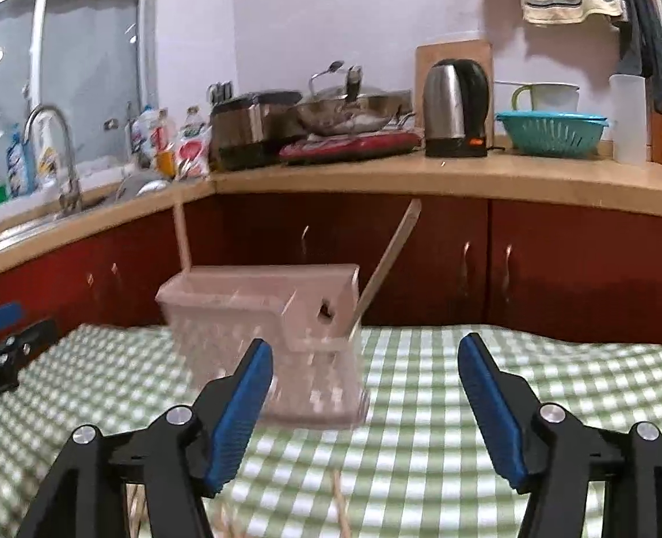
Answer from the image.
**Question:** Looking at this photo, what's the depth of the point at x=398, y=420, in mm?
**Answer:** 314

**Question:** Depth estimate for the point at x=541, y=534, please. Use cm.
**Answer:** 4

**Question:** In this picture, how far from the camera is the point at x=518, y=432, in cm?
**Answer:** 7

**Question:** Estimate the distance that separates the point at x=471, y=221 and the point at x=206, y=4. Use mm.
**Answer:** 1598

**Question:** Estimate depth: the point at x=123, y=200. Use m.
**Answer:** 0.81

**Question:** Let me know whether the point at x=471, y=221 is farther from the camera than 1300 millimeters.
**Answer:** no

